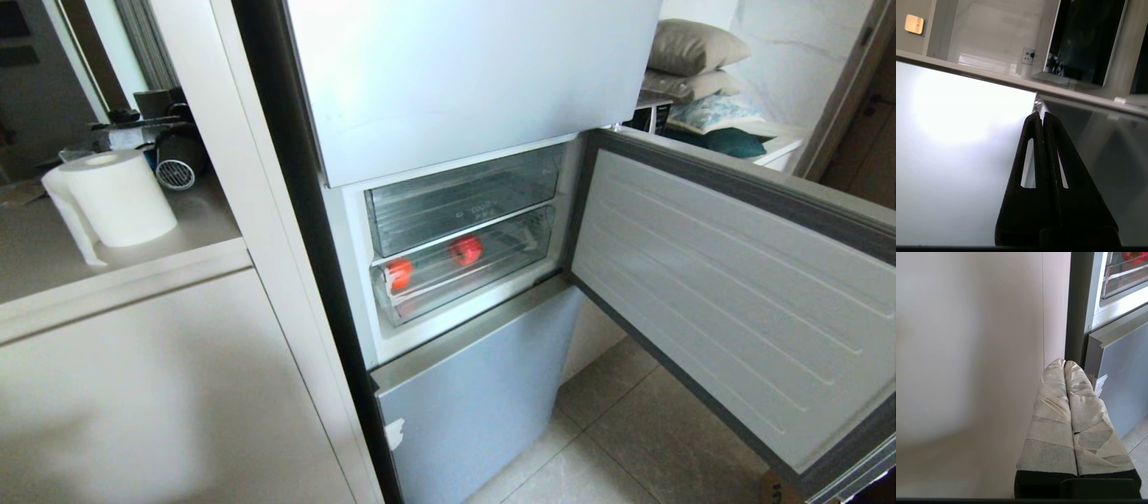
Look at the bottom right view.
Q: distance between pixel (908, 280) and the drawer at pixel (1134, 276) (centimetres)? Close to 58.3 cm.
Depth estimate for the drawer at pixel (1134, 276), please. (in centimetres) Estimated at 61.2 cm.
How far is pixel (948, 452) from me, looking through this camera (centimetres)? The depth is 50.8 cm.
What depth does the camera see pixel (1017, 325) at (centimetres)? 42.0 cm from the camera.
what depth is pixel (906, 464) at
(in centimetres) Roughly 45.2 cm from the viewpoint.
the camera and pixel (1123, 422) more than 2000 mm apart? no
